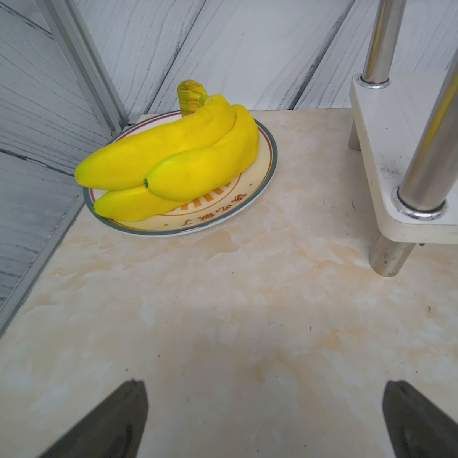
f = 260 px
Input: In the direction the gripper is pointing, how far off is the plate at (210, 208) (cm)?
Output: 16.2 cm.
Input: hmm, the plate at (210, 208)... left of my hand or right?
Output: Left.
